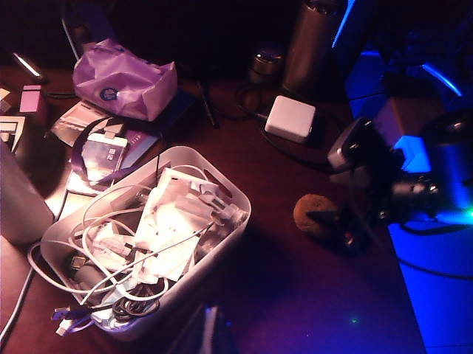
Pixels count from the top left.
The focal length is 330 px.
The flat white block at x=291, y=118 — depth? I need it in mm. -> 606mm.
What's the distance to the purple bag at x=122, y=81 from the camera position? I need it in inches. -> 20.6in.
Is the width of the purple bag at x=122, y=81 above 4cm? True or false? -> True.
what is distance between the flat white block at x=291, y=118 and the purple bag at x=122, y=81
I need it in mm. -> 291mm.
